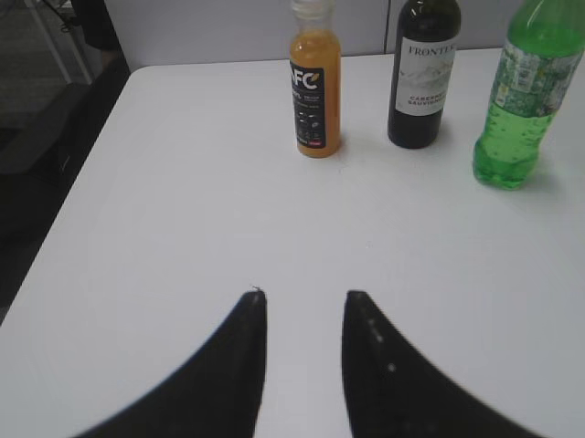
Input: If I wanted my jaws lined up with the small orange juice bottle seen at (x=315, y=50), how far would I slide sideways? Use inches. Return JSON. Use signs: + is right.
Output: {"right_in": 0.6}
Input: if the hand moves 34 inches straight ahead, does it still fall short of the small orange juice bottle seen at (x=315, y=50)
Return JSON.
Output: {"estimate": false}
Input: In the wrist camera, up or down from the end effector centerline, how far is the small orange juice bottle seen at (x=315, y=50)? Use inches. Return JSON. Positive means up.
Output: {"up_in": 2.4}
